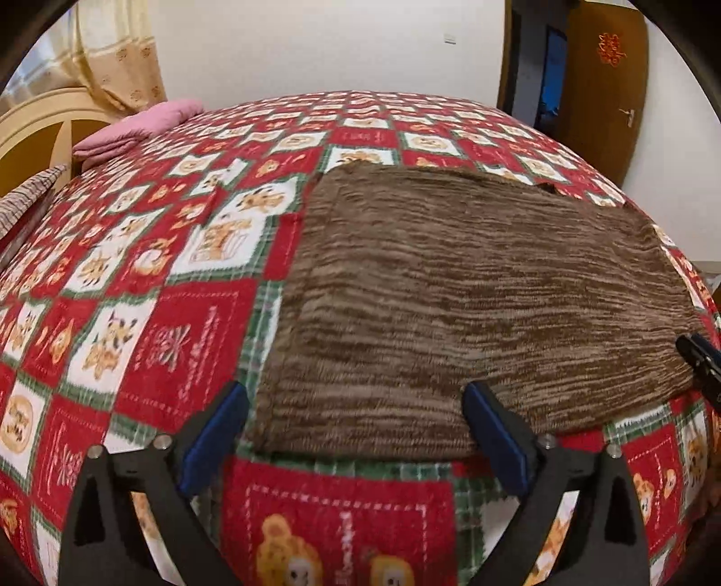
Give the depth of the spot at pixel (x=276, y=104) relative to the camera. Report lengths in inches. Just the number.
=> 28.1
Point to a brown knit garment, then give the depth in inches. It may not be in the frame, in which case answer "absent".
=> (x=473, y=288), 5.6 in
